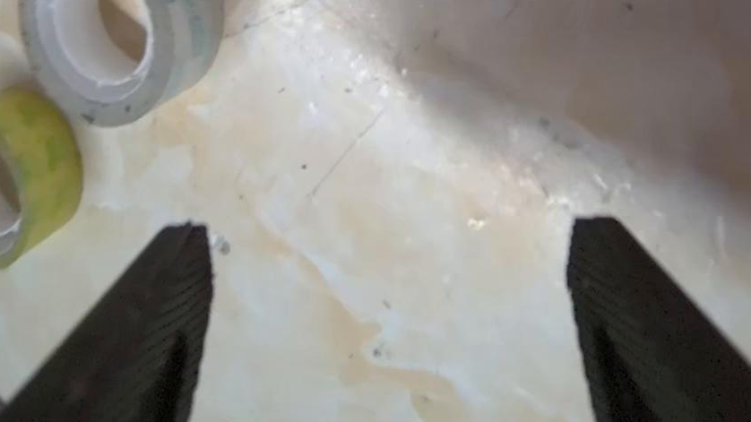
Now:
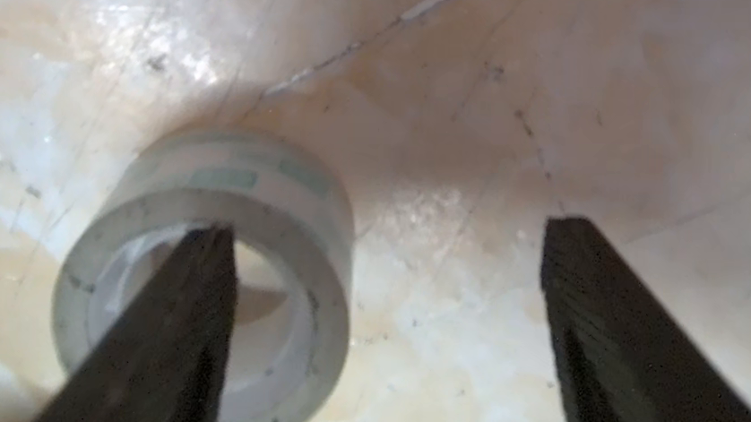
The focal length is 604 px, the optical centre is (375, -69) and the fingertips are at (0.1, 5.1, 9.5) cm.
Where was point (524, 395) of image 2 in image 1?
[328, 97]
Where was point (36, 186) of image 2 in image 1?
out of view
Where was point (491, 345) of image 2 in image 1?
[302, 49]
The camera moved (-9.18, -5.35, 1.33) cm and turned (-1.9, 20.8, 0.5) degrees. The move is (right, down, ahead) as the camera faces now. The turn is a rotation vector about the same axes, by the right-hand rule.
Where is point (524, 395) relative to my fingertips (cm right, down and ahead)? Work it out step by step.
Same point in image 1: (328, 97)
Lens distortion: small
Without the rotation = (328, 97) rotated by (1.9, -20.8, -0.5) degrees = (93, 93)
Shift in x = 93 - 524 = -431 px
Pixels from centre = 93 - 375 = -282 px
Depth = (focal length · move right - pixels from centre · move ahead) / shift = (604 · (-9.18) - (-282) · 1.33) / (-431) = (-5544.72 - (-375.06)) / (-431) = -5169.66 / (-431) = 12.0 cm
Right of the camera ≈ 3.0 cm
Down from the camera ≈ 8.6 cm
From the fingertips = (right, down, depth) - fingertips = (3.0, 8.6, 12.0) - (0.1, 5.1, 9.5) = (2.9, 3.5, 2.5) cm
Would closing now pinch that exact spot? no
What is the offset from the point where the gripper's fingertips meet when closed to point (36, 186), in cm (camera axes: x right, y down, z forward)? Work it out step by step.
Same point in image 1: out of view, so can't triangulate
Depth ≈ 11.1 cm
Right of the camera ≈ -6.3 cm
Down from the camera ≈ 4.4 cm
From the fingertips = (right, down, depth) - fingertips = (-6.3, 4.4, 11.1) - (0.1, 5.1, 9.5) = (-6.4, -0.7, 1.6) cm
Would closing now pinch that exact spot? no
